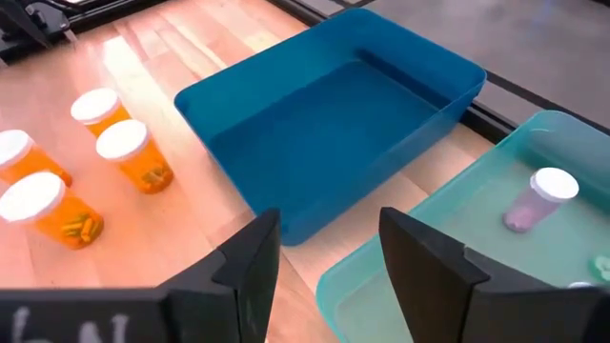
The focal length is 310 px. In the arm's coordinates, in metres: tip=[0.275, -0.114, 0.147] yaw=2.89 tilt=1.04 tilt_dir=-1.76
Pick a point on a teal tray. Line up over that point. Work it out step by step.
Teal tray: pixel (554, 141)
Spot straight below the gripper: (339, 328)
Offset right in the picture ≈ 0.198 m
Offset up in the picture ≈ 0.136 m
Picture right, in the arm's axes = (cos(yaw), sin(yaw)) = (cos(2.89), sin(2.89)) = (-0.969, 0.249)
Picture up, in the arm's axes = (-sin(yaw), cos(yaw)) = (-0.249, -0.969)
Move = offset right · picture right + offset up · picture up = 0.198 · (-0.969, 0.249) + 0.136 · (-0.249, -0.969) = (-0.226, -0.082) m
Goal = tip + move = (0.275, -0.114) + (-0.226, -0.082) = (0.049, -0.196) m
Length of the move = √((-0.226)² + (-0.082)²) = 0.240 m
Already lined up (within 0.02 m)? 0.240 ≥ 0.02, so no
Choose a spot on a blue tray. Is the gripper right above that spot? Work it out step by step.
Blue tray: pixel (312, 119)
Spot straight below the gripper: (339, 328)
Offset right in the picture ≈ -0.016 m
Offset up in the picture ≈ 0.220 m
Picture right, in the arm's axes = (cos(yaw), sin(yaw)) = (cos(2.89), sin(2.89)) = (-0.969, 0.249)
Picture up, in the arm's axes = (-sin(yaw), cos(yaw)) = (-0.249, -0.969)
Move = offset right · picture right + offset up · picture up = -0.016 · (-0.969, 0.249) + 0.220 · (-0.249, -0.969) = (-0.039, -0.217) m
Goal = tip + move = (0.275, -0.114) + (-0.039, -0.217) = (0.236, -0.331) m
Length of the move = √((-0.039)² + (-0.217)²) = 0.220 m
Lined up (within 0.02 m)? 0.220 ≥ 0.02, so no
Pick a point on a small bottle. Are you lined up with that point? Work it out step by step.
Small bottle: pixel (551, 190)
Spot straight below the gripper: (339, 328)
Offset right in the picture ≈ 0.157 m
Offset up in the picture ≈ 0.073 m
Picture right, in the arm's axes = (cos(yaw), sin(yaw)) = (cos(2.89), sin(2.89)) = (-0.969, 0.249)
Picture up, in the arm's axes = (-sin(yaw), cos(yaw)) = (-0.249, -0.969)
Move = offset right · picture right + offset up · picture up = 0.157 · (-0.969, 0.249) + 0.073 · (-0.249, -0.969) = (-0.170, -0.032) m
Goal = tip + move = (0.275, -0.114) + (-0.170, -0.032) = (0.105, -0.146) m
Length of the move = √((-0.170)² + (-0.032)²) = 0.173 m
Lined up (within 0.02 m)? 0.173 ≥ 0.02, so no
